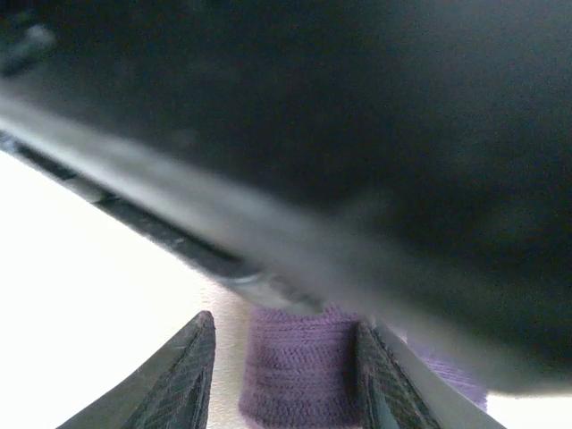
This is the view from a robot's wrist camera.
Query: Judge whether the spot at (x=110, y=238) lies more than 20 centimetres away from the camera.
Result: No
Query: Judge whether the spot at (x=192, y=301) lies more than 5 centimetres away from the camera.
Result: Yes
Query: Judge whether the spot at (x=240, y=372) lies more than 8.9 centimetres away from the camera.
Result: Yes
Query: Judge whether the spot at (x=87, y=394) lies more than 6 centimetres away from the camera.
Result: Yes
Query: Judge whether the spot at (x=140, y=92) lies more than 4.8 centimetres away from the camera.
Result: Yes
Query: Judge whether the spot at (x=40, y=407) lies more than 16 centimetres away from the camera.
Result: No
